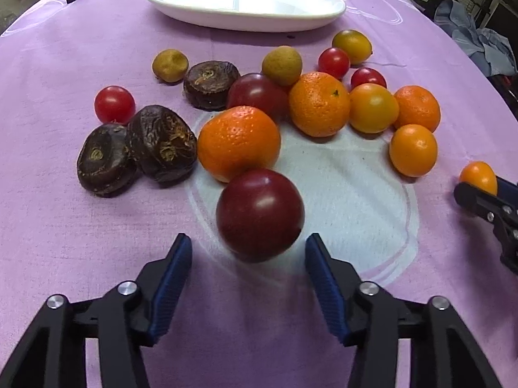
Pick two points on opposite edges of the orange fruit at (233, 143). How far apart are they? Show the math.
Real size ≈ 4.2 cm
Edge pixels: (197, 155), (278, 129)
Size in pixels = √((278 − 197)² + (155 − 129)²) = 85 px
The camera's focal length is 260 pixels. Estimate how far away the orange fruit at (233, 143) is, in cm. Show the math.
Distance from the camera = focal length × real size / size in pixels = 260 × 4.2 / 85 = 12.8 cm
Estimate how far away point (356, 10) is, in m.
0.316
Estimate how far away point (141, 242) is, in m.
0.121
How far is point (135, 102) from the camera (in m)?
0.157
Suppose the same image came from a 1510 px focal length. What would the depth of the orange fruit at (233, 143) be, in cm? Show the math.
Distance from the camera = focal length × real size / size in pixels = 1510 × 4.2 / 85 = 74.6 cm
